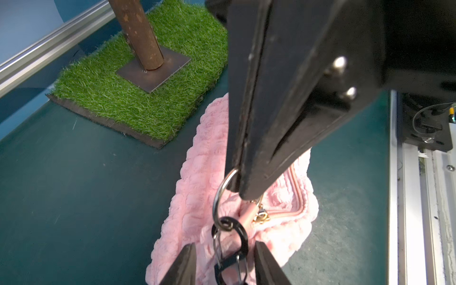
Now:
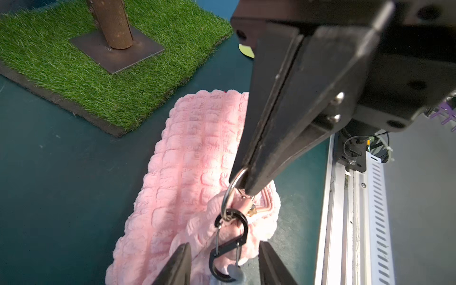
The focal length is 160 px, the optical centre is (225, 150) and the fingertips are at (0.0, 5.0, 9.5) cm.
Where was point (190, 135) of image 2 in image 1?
[217, 140]
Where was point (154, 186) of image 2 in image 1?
[184, 192]
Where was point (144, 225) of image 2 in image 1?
[175, 229]
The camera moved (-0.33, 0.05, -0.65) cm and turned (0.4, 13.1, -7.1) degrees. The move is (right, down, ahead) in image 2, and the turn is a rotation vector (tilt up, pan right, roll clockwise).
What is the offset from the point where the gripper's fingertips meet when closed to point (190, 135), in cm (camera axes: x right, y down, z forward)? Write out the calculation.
Match in image 1: (217, 140)
Lens distortion: small
Without the rotation = (217, 140) rotated by (-0.4, -13.1, 7.1) degrees = (181, 137)
Shift in x = 181 - 190 = -9 px, too small to triangulate
Estimated depth ~ 21.6 cm
Right of the camera = (x - centre x) * depth / focal length = (190 - 225) * 21.6 / 160 = -4.7 cm
Down from the camera = (y - centre y) * depth / focal length = (135 - 150) * 21.6 / 160 = -2.0 cm
From the fingertips = (right, down, depth) - fingertips = (-4.7, -2.0, 21.6) - (0.0, 5.0, 9.5) = (-4.7, -7.0, 12.1) cm
Would closing now pinch that exact spot? no
